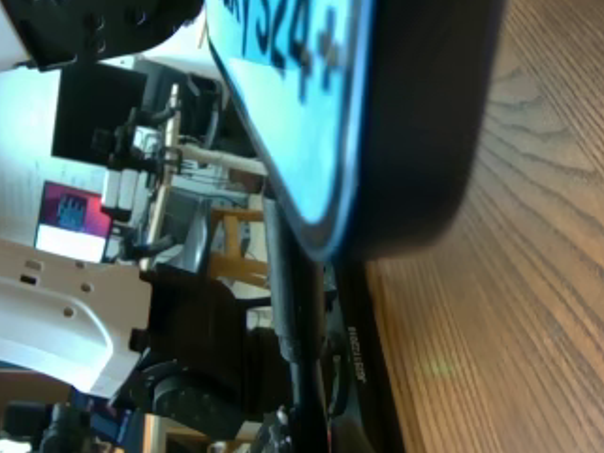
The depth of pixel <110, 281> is 35.3 cm.
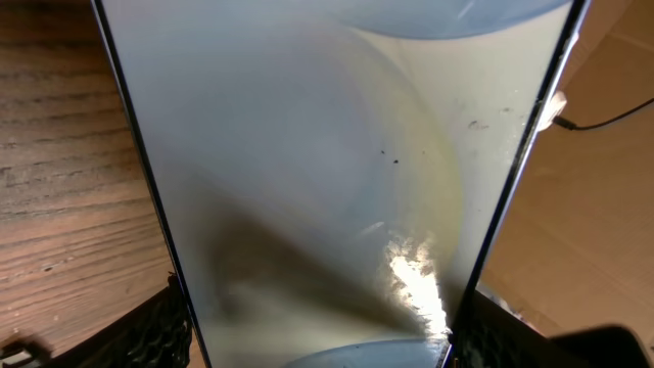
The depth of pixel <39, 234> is 11.4 cm.
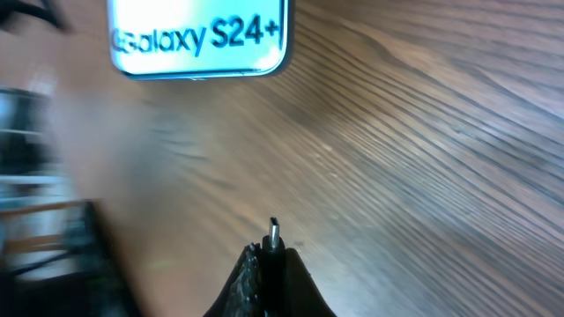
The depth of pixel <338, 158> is 20.0 cm.
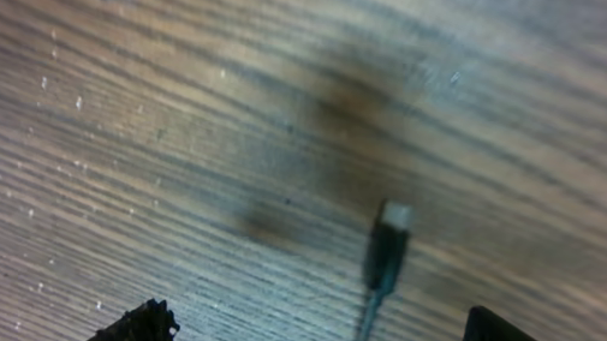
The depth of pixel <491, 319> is 8.1 cm.
